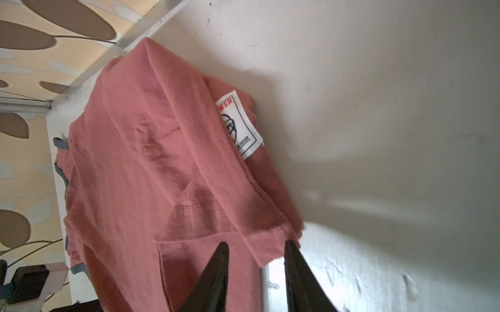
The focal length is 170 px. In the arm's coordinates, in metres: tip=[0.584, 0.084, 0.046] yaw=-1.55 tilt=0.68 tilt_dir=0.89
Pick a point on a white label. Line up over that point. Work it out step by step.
White label: pixel (247, 139)
Going straight down, the gripper lands at: (263, 241)
Error right in the image ≈ -0.009 m
Error up in the image ≈ 0.057 m
Image right, in the arm's axes = (cos(yaw), sin(yaw)) = (cos(-1.55), sin(-1.55)) = (0.021, -1.000)
Image up, in the arm's axes = (-sin(yaw), cos(yaw)) = (1.000, 0.021)
Move = error right * image right + error up * image up = -0.009 * (0.021, -1.000) + 0.057 * (1.000, 0.021) = (0.057, 0.010) m
New position = tip + move = (0.584, 0.084) + (0.057, 0.010) = (0.641, 0.094) m
Distance to move = sqrt(0.057^2 + 0.010^2) = 0.058 m
Already lined up (within 0.02 m)? 0.058 >= 0.02, so no
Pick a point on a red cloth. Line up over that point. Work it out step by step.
Red cloth: pixel (165, 193)
Going straight down, the gripper lands at: (263, 241)
Error right in the image ≈ -0.101 m
Error up in the image ≈ 0.012 m
Image right, in the arm's axes = (cos(yaw), sin(yaw)) = (cos(-1.55), sin(-1.55)) = (0.021, -1.000)
Image up, in the arm's axes = (-sin(yaw), cos(yaw)) = (1.000, 0.021)
Move = error right * image right + error up * image up = -0.101 * (0.021, -1.000) + 0.012 * (1.000, 0.021) = (0.010, 0.101) m
New position = tip + move = (0.584, 0.084) + (0.010, 0.101) = (0.594, 0.185) m
Distance to move = sqrt(0.010^2 + 0.101^2) = 0.101 m
Already lined up (within 0.02 m)? 0.101 >= 0.02, so no
